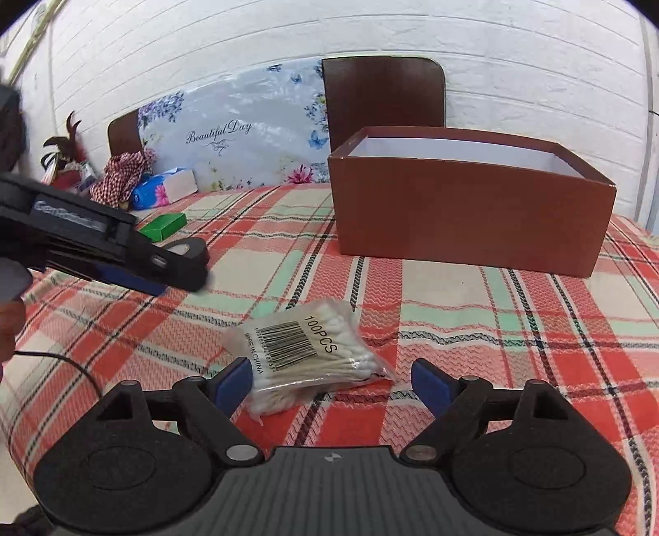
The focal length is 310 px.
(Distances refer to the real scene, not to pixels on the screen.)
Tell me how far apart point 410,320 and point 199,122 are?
0.597 metres

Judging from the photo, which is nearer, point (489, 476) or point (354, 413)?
point (489, 476)

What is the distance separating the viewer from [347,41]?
41.4 cm

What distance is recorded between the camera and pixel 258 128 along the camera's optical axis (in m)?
0.521

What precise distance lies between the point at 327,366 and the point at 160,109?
70.5 centimetres

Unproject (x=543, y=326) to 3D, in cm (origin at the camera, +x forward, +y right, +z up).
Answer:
(19.7, 16.3, -3.1)

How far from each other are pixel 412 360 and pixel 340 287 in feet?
0.334

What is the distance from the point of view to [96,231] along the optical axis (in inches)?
3.64

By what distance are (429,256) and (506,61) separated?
0.431 meters

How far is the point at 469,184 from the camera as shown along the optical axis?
0.752 ft

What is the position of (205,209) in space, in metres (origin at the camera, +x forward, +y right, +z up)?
(0.486, -0.227, 0.135)

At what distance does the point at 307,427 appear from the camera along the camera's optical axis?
153 millimetres

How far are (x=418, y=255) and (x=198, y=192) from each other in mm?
551

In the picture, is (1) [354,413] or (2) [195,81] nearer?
(1) [354,413]

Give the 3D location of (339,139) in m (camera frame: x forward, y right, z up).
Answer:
(0.505, 0.007, 0.266)

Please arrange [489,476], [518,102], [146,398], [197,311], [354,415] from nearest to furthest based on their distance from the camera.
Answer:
[489,476], [146,398], [354,415], [197,311], [518,102]

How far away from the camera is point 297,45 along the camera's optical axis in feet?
1.418

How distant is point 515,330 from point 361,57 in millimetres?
487

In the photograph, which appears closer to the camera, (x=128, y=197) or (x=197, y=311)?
(x=197, y=311)

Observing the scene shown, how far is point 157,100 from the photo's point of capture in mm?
521

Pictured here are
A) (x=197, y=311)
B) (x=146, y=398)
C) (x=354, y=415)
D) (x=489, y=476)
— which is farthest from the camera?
(x=197, y=311)

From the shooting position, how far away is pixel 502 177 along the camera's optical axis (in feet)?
0.704

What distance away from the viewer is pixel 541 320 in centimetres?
20.3
